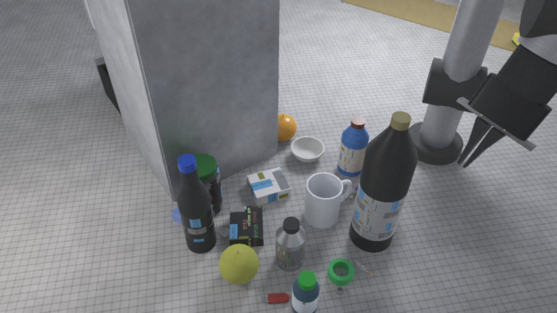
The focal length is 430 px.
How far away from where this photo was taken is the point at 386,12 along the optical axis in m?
1.621

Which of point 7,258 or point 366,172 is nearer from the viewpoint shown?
point 366,172

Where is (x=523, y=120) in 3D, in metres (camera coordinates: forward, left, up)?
(0.534, -0.302, 0.045)

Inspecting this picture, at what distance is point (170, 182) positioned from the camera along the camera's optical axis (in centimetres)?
90.9

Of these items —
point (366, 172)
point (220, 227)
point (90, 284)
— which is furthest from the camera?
point (220, 227)

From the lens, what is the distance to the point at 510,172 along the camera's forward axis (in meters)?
1.029

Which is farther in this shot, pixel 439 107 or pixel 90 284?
pixel 439 107

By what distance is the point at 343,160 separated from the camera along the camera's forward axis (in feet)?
3.249

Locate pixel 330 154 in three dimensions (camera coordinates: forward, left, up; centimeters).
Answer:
(106.7, -12.8, 0.4)

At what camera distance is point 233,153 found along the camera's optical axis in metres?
0.971

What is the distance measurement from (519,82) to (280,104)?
0.760m

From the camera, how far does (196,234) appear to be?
0.813 m

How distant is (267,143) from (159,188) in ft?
0.881

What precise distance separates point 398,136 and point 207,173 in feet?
1.203

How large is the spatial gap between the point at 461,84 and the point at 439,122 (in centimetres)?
10.9

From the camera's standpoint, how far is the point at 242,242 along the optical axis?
0.858m

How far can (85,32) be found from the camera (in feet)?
4.914

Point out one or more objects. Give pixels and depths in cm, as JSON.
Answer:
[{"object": "bottle", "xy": [195, 207], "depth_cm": 76.2}, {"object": "bowl", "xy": [307, 149], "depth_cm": 107.5}]
